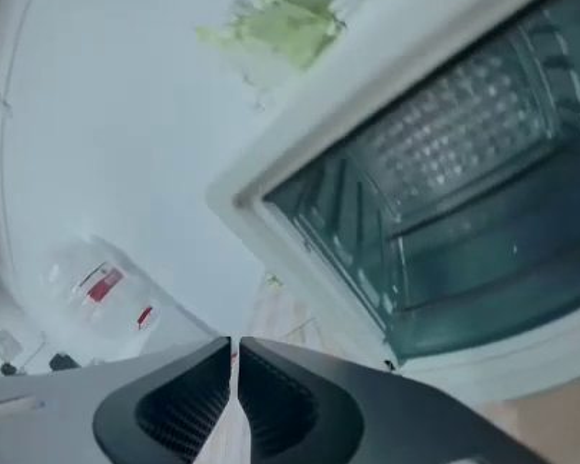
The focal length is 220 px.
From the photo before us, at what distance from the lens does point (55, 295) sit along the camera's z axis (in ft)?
1.63

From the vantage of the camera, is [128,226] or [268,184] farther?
[128,226]

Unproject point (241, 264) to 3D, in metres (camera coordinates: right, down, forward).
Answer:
(-0.151, 0.102, 0.666)

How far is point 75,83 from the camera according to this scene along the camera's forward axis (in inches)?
14.89

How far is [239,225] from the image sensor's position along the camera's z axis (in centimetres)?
13.0

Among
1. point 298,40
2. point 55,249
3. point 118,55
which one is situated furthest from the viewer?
point 55,249

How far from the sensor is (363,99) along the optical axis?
0.08 metres

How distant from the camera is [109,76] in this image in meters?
0.38

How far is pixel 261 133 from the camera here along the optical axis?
93mm

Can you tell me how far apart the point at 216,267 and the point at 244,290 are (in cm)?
12.5

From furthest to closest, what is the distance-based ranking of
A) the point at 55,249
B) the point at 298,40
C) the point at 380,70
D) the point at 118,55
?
the point at 55,249 → the point at 118,55 → the point at 298,40 → the point at 380,70

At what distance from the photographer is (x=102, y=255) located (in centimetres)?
66.5

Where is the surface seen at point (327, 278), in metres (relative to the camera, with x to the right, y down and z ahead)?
(0.026, 0.031, 0.148)

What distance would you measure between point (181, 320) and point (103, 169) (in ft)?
2.17

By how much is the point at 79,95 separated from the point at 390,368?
93.8cm

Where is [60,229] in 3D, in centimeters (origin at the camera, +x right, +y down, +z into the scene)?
(-109.3, -1.3, 68.8)

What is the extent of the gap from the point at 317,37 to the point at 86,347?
1089 millimetres

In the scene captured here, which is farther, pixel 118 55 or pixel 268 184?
pixel 118 55

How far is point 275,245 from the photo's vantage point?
0.14 meters

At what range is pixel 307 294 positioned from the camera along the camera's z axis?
15.4 cm

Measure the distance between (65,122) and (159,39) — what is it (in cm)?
47.0

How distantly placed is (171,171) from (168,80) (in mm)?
237

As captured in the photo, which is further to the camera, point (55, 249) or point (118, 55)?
point (55, 249)
